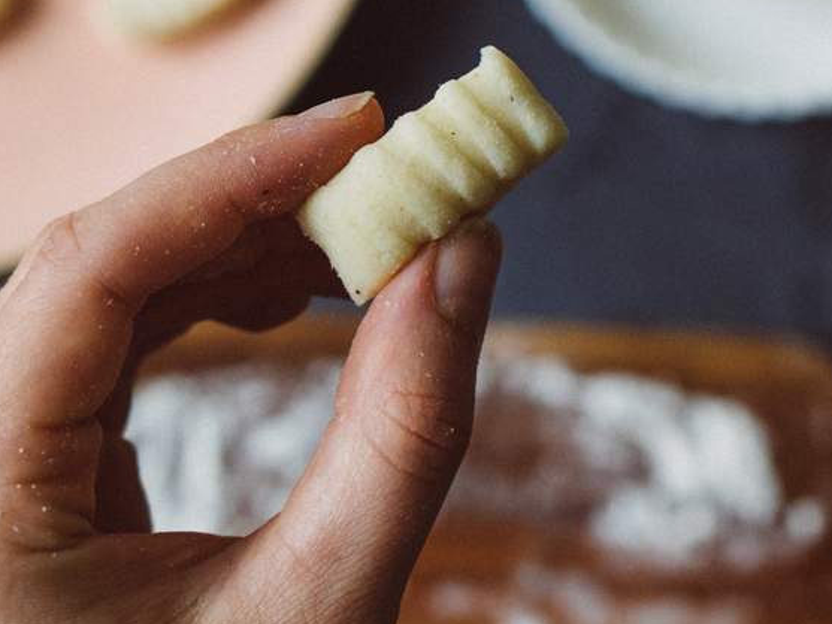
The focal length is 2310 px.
As the crow flies, point (12, 563) to the uncooked gnocchi at (432, 170) is 7 centimetres.
Along the camera's viewing axis, the uncooked gnocchi at (432, 170) is 29 centimetres out.
The range from the camera to point (33, 436) is 30 centimetres.
Between point (32, 453) and point (353, 435), the distance is 4 centimetres.
